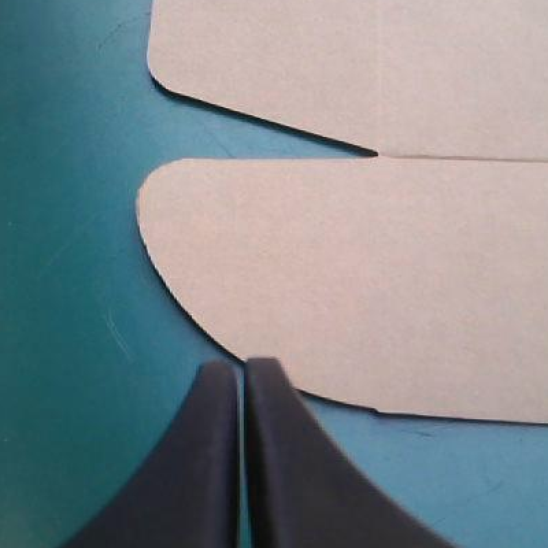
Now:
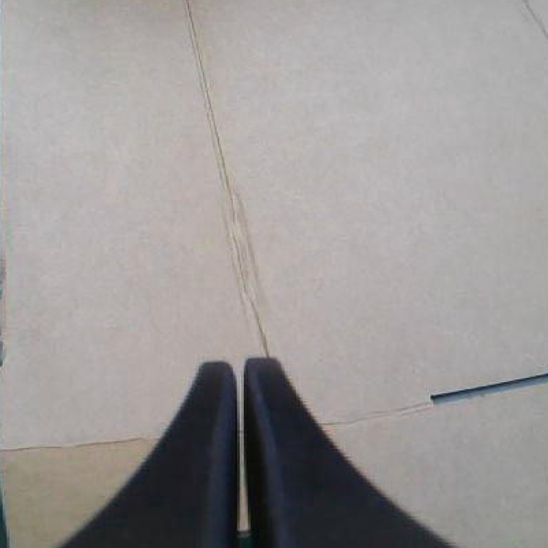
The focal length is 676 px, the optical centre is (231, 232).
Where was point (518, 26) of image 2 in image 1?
out of view
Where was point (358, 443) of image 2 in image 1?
[365, 329]
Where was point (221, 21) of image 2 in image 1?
out of view
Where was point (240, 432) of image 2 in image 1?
on the gripper
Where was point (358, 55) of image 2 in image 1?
out of view
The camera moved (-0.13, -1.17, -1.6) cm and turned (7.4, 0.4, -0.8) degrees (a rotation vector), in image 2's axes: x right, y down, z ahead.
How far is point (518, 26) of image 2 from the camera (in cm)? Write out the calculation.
In image 1: out of view, so can't triangulate
Estimated depth ≈ 36.3 cm
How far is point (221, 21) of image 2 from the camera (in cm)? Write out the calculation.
In image 1: out of view, so can't triangulate
Estimated depth ≈ 37.9 cm
